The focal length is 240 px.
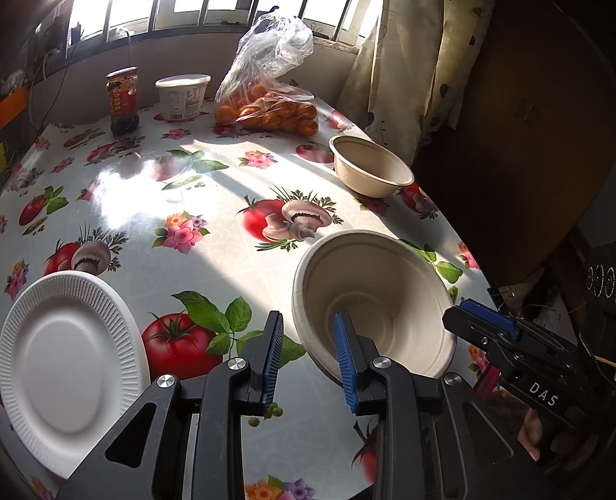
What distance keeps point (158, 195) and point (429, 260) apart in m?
0.348

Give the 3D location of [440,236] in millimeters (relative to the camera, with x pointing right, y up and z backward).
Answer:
(202, 32, -316)

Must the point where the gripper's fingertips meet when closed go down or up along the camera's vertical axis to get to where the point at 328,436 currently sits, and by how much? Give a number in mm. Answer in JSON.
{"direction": "down", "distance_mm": 94}

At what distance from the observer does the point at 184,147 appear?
0.311 meters

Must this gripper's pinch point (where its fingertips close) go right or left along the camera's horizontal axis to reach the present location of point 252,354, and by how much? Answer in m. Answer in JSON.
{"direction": "left", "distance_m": 0.021}

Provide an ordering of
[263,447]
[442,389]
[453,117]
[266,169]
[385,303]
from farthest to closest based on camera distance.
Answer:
[453,117] → [266,169] → [385,303] → [263,447] → [442,389]

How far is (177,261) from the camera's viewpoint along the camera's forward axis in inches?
7.63

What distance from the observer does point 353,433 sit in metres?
0.138

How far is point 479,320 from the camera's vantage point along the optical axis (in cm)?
12.8

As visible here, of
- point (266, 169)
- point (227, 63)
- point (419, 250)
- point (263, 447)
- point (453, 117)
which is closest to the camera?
point (263, 447)

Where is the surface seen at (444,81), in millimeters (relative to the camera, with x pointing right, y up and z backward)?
(529, 675, -595)

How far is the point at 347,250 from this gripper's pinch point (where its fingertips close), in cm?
7.7

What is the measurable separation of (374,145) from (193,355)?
0.379m

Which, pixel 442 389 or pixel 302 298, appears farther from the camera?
pixel 302 298

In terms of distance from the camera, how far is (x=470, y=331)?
12.9cm

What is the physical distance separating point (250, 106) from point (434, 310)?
42.9cm

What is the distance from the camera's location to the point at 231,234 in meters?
0.228

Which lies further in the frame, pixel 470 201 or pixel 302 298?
pixel 470 201

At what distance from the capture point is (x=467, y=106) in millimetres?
662

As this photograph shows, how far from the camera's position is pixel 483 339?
0.386 ft

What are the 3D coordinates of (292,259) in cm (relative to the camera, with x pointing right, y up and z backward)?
(-1.4, -0.1, -22.7)

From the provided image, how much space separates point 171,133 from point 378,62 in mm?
517

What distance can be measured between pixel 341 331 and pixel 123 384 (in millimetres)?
160

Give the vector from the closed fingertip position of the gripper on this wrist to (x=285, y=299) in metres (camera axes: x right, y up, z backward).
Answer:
(-0.018, 0.000, -0.068)

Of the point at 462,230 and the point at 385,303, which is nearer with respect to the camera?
the point at 385,303

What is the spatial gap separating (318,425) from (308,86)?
83.1 cm

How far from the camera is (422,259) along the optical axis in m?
0.188
